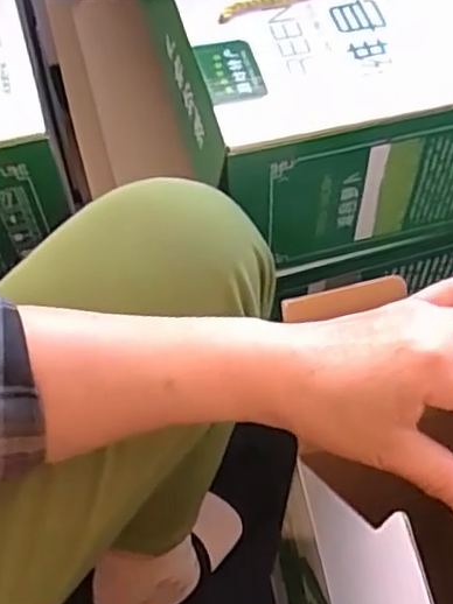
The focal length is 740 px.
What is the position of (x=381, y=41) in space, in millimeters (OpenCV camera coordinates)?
(107, -177, 512)

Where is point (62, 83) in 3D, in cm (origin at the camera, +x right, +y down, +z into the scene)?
(-17.0, -22.8, 81.5)

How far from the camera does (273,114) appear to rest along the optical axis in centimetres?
48.7

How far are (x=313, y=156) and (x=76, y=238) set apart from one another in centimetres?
15.8

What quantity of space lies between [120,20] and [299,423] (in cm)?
57.3

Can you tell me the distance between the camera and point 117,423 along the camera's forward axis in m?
0.35

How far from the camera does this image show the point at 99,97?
827 mm

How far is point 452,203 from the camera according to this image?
1.834ft

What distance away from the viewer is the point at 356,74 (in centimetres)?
50.0

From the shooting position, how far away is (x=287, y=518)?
500 millimetres

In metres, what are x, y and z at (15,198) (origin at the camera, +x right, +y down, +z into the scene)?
(-0.135, -0.065, 0.498)

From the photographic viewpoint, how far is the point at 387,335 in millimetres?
327

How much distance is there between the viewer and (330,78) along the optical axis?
497 mm

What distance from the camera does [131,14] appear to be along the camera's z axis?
30.34 inches

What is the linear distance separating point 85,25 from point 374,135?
0.42 m
